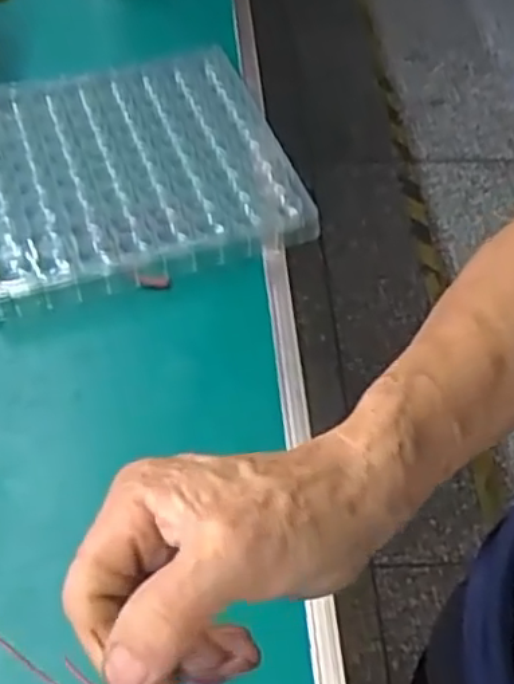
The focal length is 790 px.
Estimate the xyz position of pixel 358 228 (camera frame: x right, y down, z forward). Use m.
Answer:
(0.216, -0.240, 1.676)

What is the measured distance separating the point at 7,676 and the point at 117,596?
0.955 ft

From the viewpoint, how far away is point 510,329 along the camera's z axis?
34.8 centimetres

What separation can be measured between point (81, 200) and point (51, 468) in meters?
0.260

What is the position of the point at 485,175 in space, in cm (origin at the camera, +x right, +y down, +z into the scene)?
(53.3, -39.0, 185.0)

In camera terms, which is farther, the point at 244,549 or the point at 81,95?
the point at 81,95

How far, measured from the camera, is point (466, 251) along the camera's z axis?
1.768 meters

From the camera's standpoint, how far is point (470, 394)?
0.332m

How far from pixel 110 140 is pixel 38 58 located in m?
0.403

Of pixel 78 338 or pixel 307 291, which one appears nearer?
pixel 78 338

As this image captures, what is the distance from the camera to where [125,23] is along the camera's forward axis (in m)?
1.062

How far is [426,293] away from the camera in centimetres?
167.5

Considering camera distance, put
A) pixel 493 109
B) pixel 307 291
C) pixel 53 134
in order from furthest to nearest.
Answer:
pixel 493 109
pixel 307 291
pixel 53 134

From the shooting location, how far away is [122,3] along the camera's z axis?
1021mm

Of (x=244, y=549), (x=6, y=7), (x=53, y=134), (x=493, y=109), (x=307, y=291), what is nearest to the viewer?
(x=244, y=549)

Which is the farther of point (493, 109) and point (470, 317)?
point (493, 109)

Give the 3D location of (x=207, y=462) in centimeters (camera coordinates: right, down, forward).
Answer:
(-1.7, 4.2, 27.2)

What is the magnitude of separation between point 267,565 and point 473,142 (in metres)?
1.843

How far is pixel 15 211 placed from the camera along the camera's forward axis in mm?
699

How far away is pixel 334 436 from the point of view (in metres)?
0.298

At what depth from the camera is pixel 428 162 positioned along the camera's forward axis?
1877mm

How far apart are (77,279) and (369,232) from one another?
112.2cm

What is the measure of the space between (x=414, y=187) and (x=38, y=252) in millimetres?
1301
